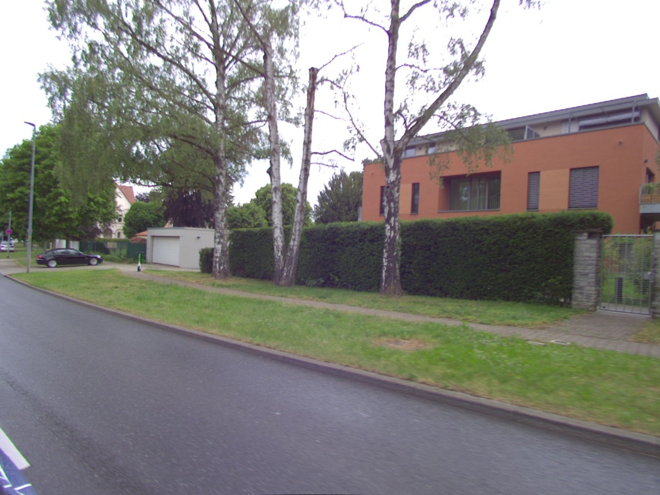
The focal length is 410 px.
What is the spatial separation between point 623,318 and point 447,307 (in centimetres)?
397

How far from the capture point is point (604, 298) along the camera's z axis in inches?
445

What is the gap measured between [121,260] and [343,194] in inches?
1458

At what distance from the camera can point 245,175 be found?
69.7ft

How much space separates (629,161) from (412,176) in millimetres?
12615

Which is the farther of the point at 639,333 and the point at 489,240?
the point at 489,240

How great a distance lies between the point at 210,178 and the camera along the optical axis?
1933cm

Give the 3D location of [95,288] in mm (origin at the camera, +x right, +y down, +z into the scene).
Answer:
(-8532, 1447, 14686)

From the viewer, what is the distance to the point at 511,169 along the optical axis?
2503 cm

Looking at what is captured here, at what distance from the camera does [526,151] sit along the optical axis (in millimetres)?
24501

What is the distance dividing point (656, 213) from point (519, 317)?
17.3 m

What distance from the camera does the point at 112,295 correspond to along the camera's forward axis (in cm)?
1248

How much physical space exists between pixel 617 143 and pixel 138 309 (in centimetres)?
2346

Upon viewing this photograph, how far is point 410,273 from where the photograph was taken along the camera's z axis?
14.9 metres

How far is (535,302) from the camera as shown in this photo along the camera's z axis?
12.0 m

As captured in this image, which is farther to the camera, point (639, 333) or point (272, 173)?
point (272, 173)

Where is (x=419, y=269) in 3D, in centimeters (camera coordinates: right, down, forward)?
(309, 75, 1444)

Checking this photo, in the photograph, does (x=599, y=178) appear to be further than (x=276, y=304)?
Yes

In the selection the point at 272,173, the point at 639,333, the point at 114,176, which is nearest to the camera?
the point at 639,333

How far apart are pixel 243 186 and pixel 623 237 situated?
653 inches

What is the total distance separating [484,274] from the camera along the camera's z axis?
12.9m

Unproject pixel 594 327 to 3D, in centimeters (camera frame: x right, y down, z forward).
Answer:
(534, 157, 852)

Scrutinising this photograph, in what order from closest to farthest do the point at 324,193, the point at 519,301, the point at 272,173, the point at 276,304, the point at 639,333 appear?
the point at 639,333 → the point at 276,304 → the point at 519,301 → the point at 272,173 → the point at 324,193
